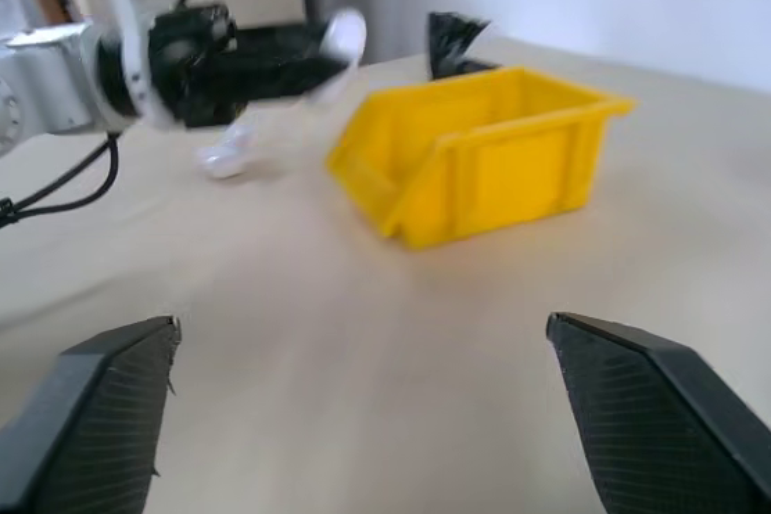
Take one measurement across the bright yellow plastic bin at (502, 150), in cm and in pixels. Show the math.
Real size ≈ 18.1 cm
Edge pixels: (341, 181), (603, 131)
Apparent size = √((603 − 341)² + (181 − 131)²) = 267 px
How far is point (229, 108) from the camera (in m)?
0.295
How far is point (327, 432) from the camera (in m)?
0.251
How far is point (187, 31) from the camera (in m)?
0.279
